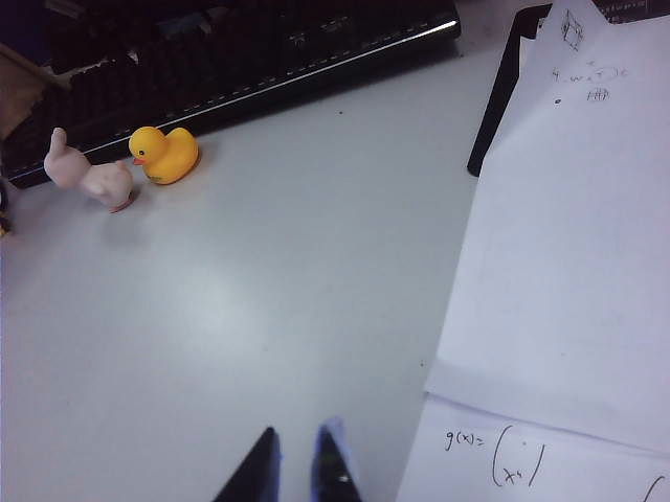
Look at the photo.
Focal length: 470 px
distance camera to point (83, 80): 50.0 cm.
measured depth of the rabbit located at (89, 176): 35.8 cm.
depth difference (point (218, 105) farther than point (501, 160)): 11.5 cm.
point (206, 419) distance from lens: 22.5 cm.
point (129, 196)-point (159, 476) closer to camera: Point (159, 476).
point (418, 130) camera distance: 32.9 cm.
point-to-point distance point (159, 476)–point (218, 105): 28.9 cm.
